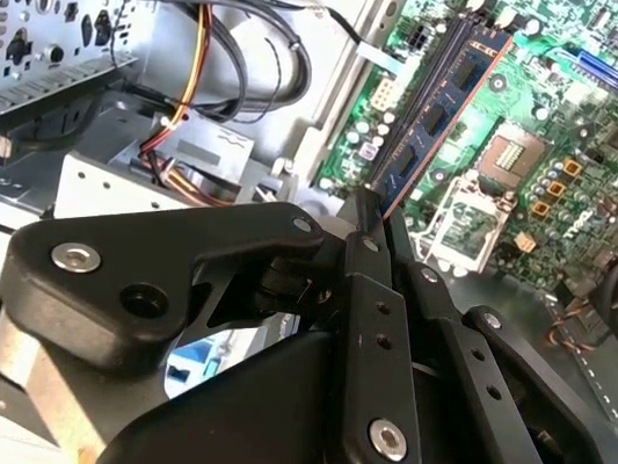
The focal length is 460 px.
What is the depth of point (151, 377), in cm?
6.9
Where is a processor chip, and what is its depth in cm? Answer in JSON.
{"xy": [513, 151], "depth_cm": 33.3}
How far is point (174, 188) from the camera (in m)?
0.315
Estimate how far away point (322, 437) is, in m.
0.066
